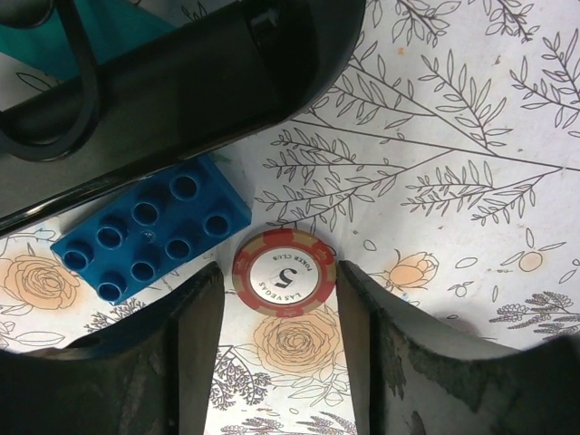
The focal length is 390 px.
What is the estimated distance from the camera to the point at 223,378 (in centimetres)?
17.8

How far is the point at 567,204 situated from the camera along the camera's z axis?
14.3 centimetres

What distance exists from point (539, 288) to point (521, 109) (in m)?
0.08

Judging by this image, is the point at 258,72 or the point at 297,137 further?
the point at 297,137

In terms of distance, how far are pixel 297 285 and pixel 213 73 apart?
92 millimetres

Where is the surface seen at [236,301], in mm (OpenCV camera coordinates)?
(-21, 34, 157)

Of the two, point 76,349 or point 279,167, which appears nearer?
point 76,349

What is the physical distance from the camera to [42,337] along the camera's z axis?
162 mm

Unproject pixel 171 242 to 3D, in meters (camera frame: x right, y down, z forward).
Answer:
(-0.040, 0.008, 0.131)

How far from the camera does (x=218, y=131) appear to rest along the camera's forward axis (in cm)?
8.7

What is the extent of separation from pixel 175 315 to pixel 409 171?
8.9cm

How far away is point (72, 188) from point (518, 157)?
137 mm

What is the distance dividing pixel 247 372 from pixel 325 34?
147mm

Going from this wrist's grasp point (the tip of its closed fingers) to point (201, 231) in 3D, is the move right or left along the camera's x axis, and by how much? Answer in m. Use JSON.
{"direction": "left", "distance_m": 0.026}

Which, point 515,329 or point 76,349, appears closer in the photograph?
point 76,349

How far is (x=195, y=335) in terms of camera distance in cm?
9.9

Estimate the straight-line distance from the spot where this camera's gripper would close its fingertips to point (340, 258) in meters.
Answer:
0.02

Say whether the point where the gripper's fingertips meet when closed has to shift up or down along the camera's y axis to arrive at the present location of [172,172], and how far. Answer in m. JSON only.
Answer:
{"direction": "up", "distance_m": 0.034}

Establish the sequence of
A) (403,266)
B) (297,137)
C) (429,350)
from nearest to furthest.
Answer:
(429,350) < (297,137) < (403,266)

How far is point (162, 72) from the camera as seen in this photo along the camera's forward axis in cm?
8.1

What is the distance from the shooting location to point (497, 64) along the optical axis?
119 millimetres

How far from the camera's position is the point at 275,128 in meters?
0.13

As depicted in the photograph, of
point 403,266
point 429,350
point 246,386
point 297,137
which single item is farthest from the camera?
point 246,386

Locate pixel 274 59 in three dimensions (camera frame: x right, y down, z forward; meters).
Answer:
(-0.003, -0.033, 0.081)

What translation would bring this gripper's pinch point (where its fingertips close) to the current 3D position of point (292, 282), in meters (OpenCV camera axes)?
(0.005, 0.005, 0.003)

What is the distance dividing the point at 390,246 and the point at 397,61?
0.213ft

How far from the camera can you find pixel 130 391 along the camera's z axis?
0.192 ft
